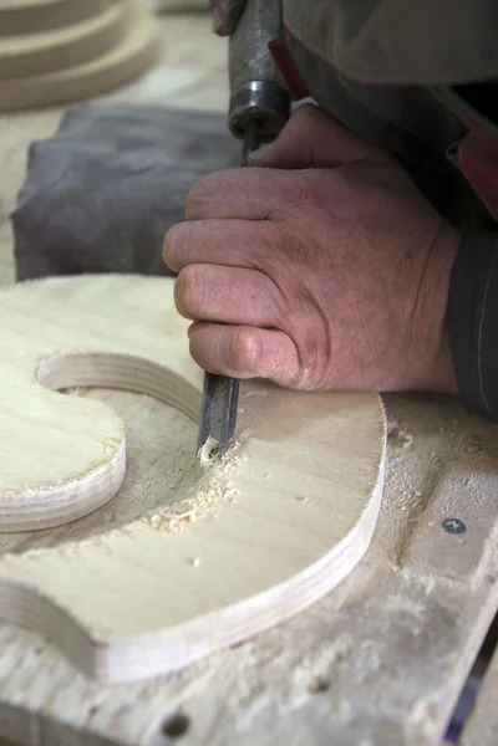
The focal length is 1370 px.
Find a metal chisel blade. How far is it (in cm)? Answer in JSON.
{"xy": [222, 386], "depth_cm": 58.0}
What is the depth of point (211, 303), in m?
0.578
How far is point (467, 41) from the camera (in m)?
0.508
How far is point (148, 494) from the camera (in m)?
0.578
